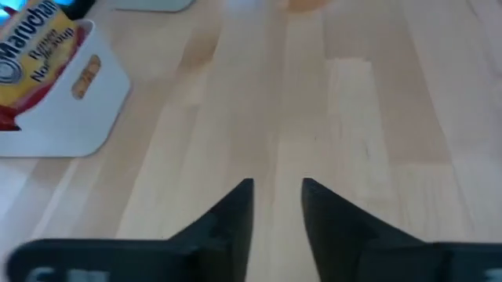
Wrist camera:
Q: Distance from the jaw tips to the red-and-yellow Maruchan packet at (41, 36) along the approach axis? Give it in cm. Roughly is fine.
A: 15 cm
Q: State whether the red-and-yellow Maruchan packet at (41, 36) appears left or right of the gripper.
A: Left
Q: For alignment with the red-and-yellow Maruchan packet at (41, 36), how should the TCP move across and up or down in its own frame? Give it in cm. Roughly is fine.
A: Left 20 cm, up 7 cm
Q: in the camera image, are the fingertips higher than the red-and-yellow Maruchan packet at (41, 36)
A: No
